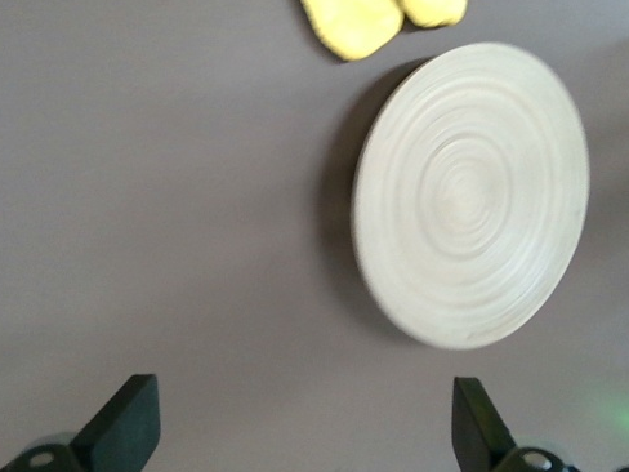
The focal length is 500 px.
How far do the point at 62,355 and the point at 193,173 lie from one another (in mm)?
167

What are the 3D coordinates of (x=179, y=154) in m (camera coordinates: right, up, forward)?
(-0.104, 0.064, 0.391)

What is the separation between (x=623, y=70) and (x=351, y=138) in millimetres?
405

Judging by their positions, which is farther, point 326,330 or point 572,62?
point 572,62

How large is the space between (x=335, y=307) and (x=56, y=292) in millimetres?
236

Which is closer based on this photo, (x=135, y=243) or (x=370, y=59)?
(x=135, y=243)

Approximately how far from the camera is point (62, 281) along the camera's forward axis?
0.372 meters

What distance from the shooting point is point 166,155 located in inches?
15.23

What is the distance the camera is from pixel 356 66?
44.3 cm

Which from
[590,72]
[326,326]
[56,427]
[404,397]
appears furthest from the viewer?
[590,72]

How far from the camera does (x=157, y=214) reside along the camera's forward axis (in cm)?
39.3

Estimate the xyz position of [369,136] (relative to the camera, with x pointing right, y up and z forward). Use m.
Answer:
(0.046, 0.084, 0.414)

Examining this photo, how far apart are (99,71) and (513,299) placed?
44.9cm

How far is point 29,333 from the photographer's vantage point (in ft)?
1.209

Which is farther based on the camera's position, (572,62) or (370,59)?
(572,62)

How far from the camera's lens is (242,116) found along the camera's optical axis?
407 mm

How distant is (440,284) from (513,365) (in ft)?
0.640

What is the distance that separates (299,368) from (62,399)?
0.196 meters

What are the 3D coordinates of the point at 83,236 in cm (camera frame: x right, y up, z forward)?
(-16.9, 0.0, 37.2)

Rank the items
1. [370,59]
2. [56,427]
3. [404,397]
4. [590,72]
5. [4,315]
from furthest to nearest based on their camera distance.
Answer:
[590,72]
[404,397]
[370,59]
[56,427]
[4,315]

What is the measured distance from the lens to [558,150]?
1.707ft

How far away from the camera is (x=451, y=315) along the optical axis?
1.637ft

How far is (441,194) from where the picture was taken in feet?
1.602
